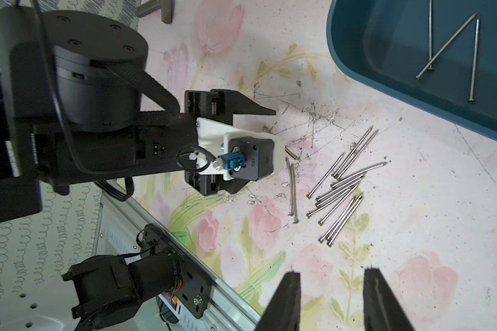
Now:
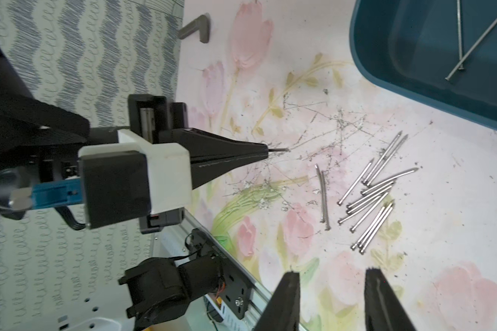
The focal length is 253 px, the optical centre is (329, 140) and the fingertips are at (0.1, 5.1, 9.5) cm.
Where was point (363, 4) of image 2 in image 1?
out of view
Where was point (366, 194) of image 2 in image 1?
[336, 187]
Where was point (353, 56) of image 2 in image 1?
[330, 47]
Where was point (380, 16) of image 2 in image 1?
[356, 11]
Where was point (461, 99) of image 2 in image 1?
[429, 97]
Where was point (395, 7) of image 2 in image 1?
[371, 4]
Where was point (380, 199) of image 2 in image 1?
[350, 192]
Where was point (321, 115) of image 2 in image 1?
[294, 107]
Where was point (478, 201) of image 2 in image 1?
[440, 194]
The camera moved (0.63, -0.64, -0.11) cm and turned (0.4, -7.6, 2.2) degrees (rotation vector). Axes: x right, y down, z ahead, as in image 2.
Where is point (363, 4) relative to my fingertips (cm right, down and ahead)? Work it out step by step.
Same point in image 1: out of view, so can't triangulate
Depth by eye: about 23.6 cm
Right of the camera: about 3.2 cm
Down from the camera: about -11.8 cm
From the fingertips = (right, down, depth) - fingertips = (3.2, -11.8, 23.6) - (0.1, 5.1, 9.5) = (3.1, -16.9, 14.1) cm
Between the fingers? no
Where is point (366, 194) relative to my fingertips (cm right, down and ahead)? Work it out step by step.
Same point in image 1: (336, 187)
Lens distortion: small
Without the rotation = (336, 187) rotated by (-0.4, 7.6, -2.2) degrees = (372, 189)
Shift in x = 372 - 366 = 6 px, too small to triangulate
Depth by eye: about 30.7 cm
Right of the camera: about 4.6 cm
Down from the camera: about 6.2 cm
From the fingertips = (right, down, depth) - fingertips = (4.6, 6.2, 30.7) - (0.1, 5.1, 9.5) = (4.5, 1.1, 21.2) cm
Between the fingers? no
